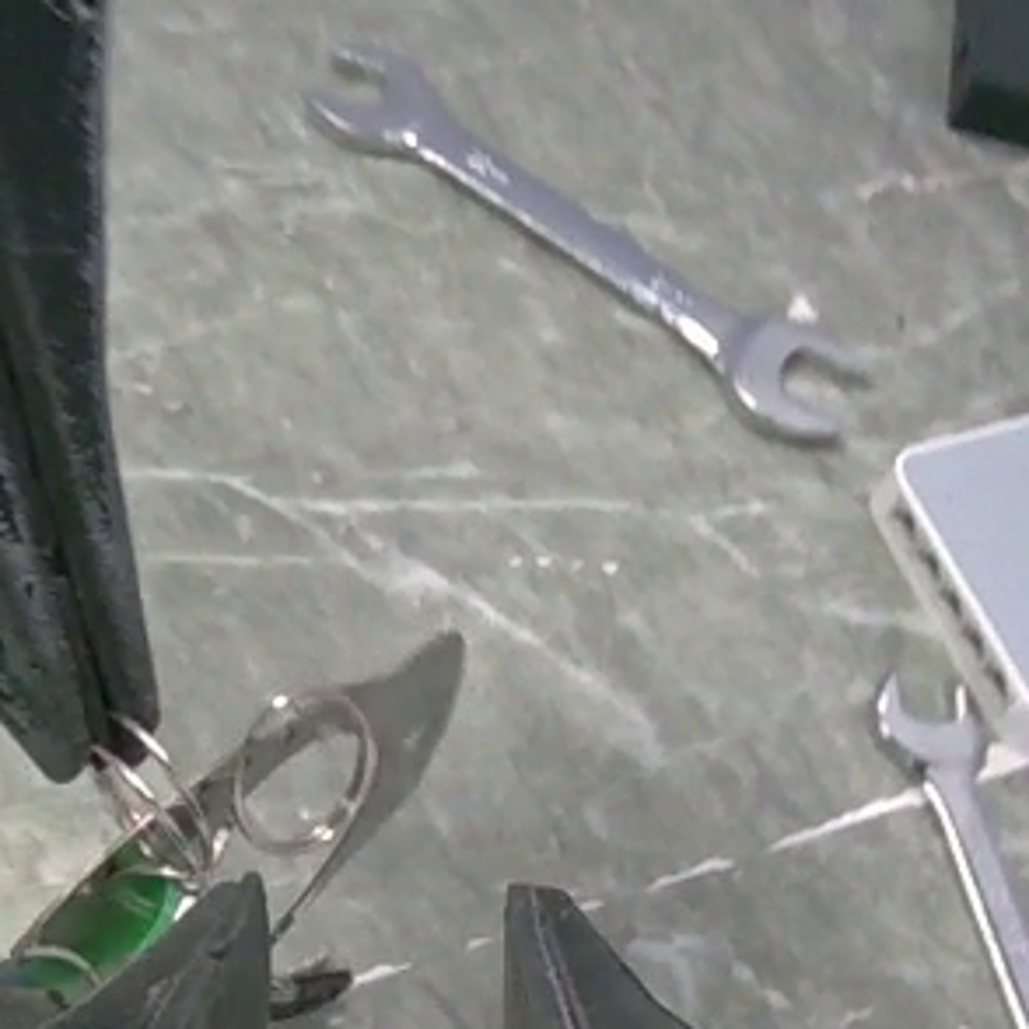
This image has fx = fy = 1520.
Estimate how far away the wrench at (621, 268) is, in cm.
54.7
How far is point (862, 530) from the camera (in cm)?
49.8
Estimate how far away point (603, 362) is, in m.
0.51
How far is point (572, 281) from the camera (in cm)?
52.5
